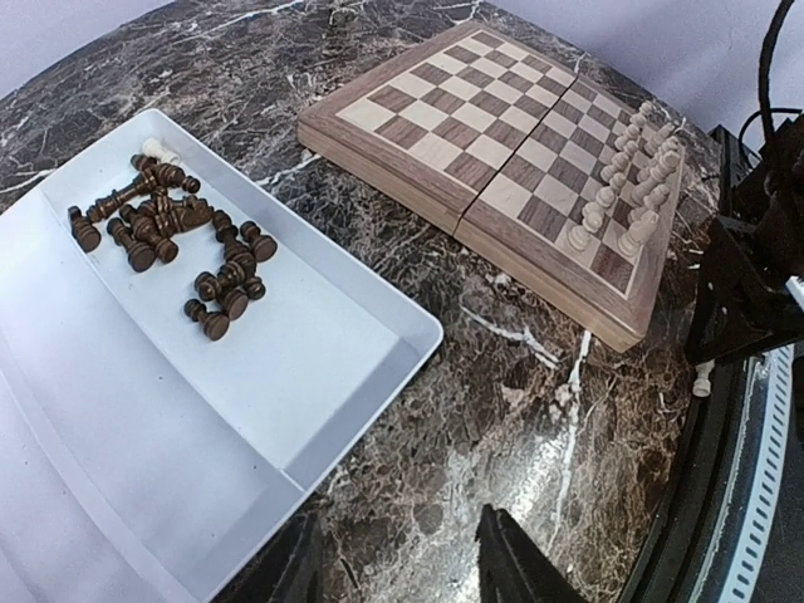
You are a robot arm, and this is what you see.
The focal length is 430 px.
the white divided tray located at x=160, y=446 depth along approach from the fingertips (mm) = 82
the board located at x=470, y=128 depth along approach from the fingertips (mm) = 277
L/R of the white divided tray w.r.t. gripper = left
finger alignment to the board located at x=470, y=128 (mm; positive means right and down) = (57, -84)
